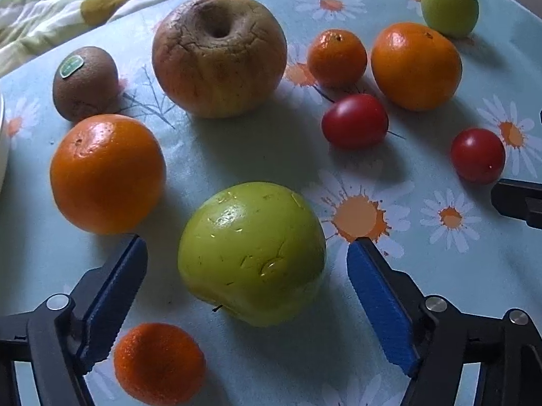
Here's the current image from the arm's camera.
Scanning the image like a line of Arabic text, which would you come to first, the kiwi or the green fruit at 251,248? Answer: the green fruit
If the green fruit at 251,248 is towed to the right on screen, is it being pulled toward the kiwi? Answer: no
If a sonar at the camera pinged, whose echo would come back first, the green fruit at 251,248 or the kiwi? Answer: the green fruit
